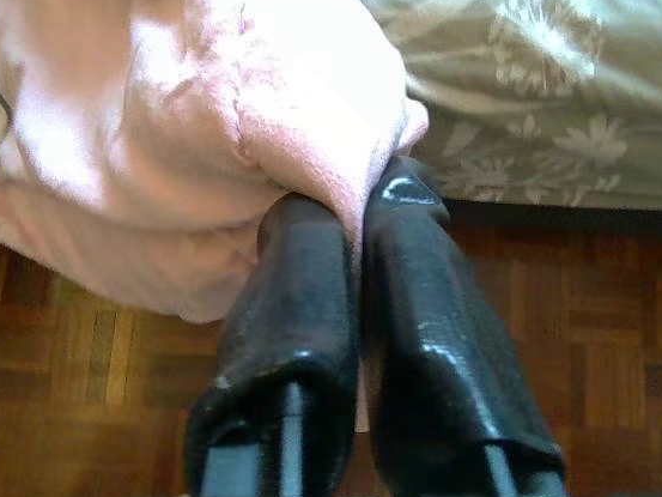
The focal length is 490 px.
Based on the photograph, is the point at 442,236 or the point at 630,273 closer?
the point at 442,236

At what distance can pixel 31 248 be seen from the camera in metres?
0.251

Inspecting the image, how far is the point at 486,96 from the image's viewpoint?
386mm

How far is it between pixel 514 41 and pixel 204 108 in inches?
13.88

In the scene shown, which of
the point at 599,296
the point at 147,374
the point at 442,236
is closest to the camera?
the point at 442,236

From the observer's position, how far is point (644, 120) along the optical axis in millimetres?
413

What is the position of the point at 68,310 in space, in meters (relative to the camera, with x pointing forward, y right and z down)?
(0.681, -0.379, 0.090)

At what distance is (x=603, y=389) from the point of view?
80.1 cm

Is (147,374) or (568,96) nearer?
(568,96)

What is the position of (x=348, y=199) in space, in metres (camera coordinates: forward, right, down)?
(0.070, 0.003, -0.007)

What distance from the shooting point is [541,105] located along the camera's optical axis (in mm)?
397

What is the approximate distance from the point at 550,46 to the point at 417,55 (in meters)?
0.108

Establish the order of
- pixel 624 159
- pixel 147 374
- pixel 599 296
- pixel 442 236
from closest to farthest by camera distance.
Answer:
pixel 442 236 < pixel 624 159 < pixel 147 374 < pixel 599 296

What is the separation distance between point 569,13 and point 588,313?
0.598m

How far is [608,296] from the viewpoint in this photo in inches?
32.68

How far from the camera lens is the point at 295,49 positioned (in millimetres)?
85

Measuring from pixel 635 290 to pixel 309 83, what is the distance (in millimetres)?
936

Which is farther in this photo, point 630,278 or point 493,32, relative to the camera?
point 630,278

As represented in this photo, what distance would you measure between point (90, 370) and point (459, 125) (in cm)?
59.4

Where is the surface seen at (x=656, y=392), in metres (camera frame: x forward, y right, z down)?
(0.813, 0.564, 0.249)

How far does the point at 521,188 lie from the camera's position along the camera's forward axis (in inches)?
20.91

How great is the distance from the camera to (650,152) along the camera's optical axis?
0.452 m

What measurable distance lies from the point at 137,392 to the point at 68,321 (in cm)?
14.2
